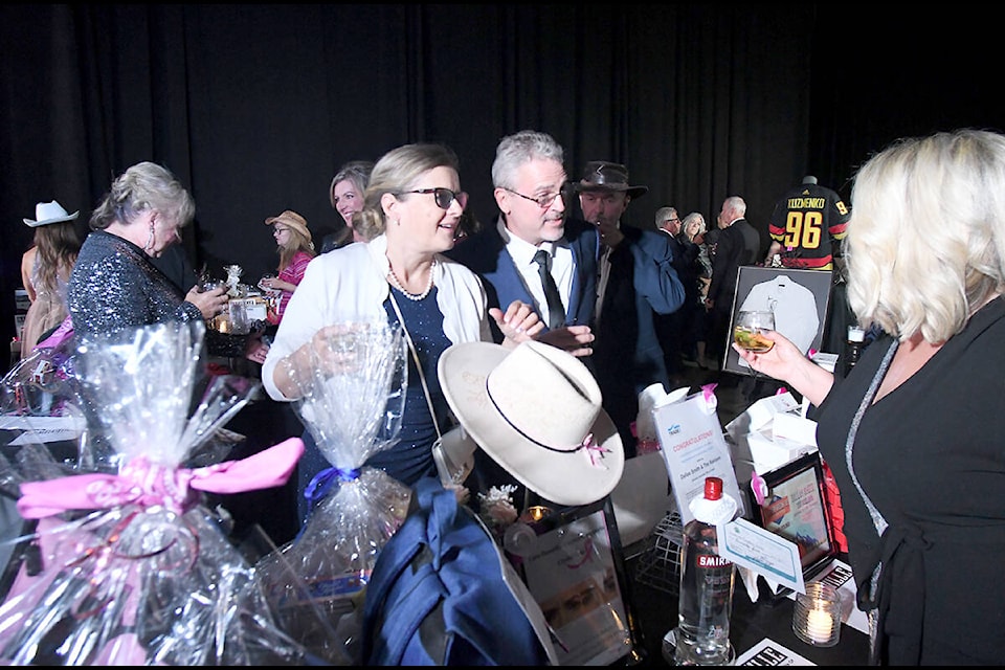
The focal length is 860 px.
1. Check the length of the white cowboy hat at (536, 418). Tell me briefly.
It comes to about 34cm.
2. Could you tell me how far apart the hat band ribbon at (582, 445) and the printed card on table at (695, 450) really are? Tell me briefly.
Around 27cm, point to point.
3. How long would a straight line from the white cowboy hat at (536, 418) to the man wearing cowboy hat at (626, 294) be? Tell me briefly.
Roughly 153cm.
